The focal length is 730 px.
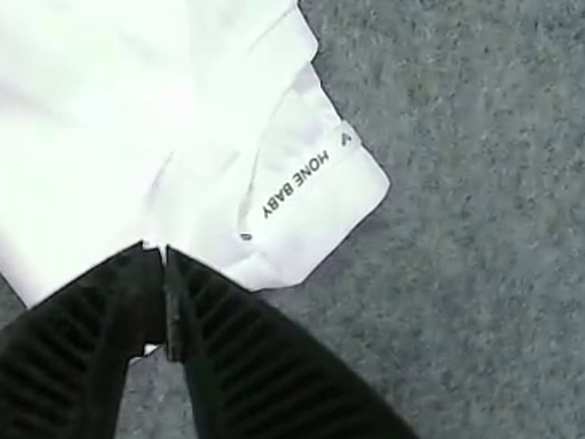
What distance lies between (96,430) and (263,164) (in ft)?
0.497

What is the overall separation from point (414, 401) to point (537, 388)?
5.9 centimetres

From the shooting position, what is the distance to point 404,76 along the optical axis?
0.904 feet

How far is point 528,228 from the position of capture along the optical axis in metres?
0.310

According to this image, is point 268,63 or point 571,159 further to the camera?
point 571,159

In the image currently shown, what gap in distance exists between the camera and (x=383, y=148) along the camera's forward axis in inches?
10.96

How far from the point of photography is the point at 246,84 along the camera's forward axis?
9.52 inches

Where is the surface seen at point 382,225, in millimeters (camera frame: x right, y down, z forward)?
(34, 2, 285)

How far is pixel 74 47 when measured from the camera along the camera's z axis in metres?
0.218

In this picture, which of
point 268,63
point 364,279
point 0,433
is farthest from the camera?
point 364,279

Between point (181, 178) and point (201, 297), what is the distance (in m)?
0.116

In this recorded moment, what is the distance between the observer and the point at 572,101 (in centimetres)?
30.6

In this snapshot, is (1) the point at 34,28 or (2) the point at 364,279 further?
(2) the point at 364,279

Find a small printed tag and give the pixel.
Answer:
(302, 172)

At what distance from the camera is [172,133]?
233 mm

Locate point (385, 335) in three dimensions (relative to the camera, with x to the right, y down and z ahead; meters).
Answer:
(0.036, 0.045, 0.295)

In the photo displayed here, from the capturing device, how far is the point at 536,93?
0.299 meters

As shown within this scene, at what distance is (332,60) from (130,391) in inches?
5.50
